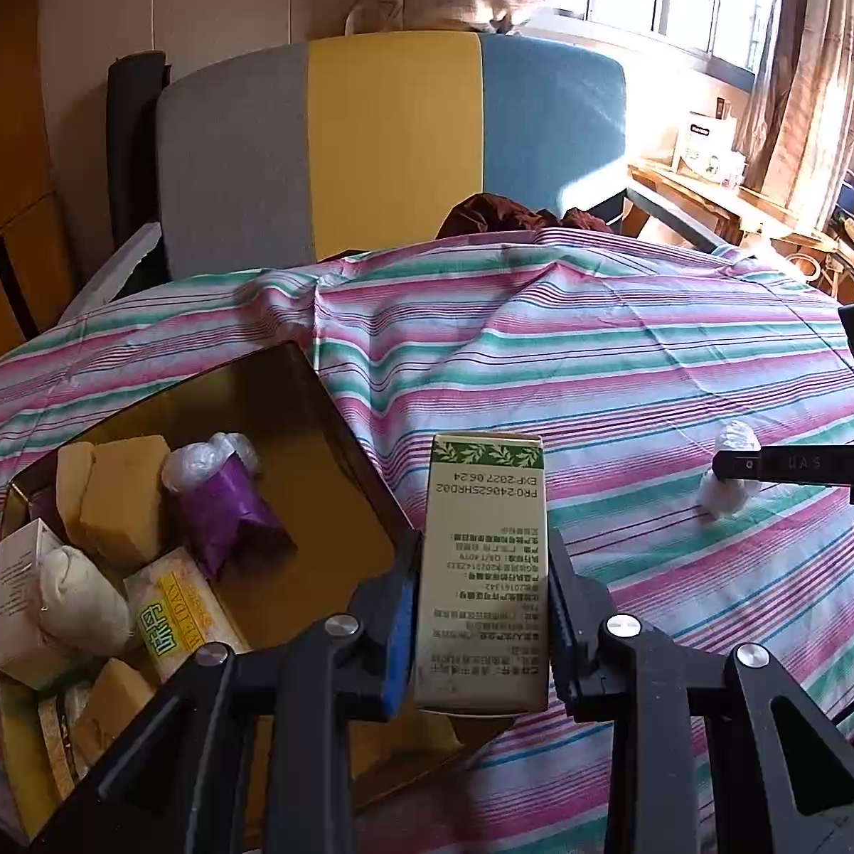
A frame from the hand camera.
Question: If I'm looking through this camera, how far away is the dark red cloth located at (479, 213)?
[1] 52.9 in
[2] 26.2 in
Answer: 2

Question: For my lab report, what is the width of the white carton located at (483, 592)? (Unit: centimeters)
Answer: 2.9 cm

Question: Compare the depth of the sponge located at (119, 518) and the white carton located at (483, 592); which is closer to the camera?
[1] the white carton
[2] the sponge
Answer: 1

